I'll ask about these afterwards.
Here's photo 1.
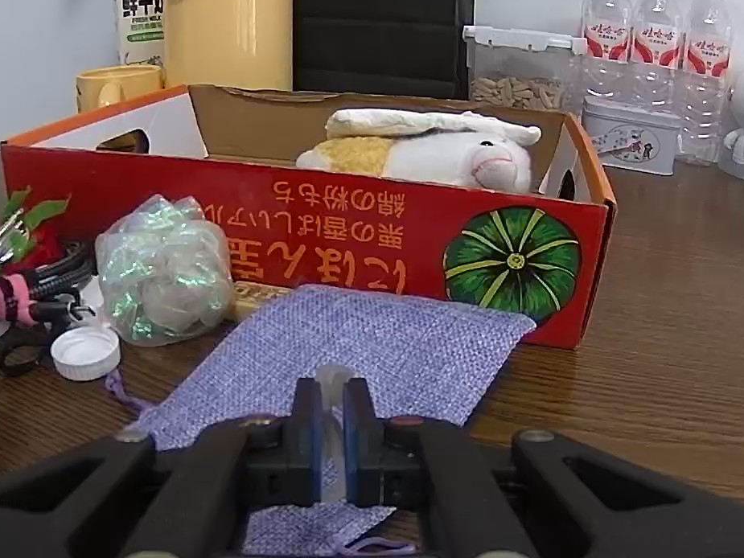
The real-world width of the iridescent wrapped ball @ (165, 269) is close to 5.6 cm.
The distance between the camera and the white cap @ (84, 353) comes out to 23.5 cm.
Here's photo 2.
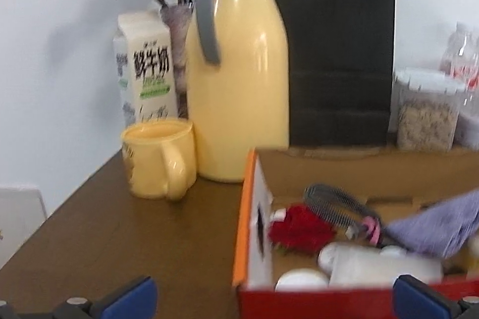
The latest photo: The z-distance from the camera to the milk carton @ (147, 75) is 52.0 cm.
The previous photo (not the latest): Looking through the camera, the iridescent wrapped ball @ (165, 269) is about 24.0 cm away.
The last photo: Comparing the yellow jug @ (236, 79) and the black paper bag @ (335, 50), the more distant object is the black paper bag.
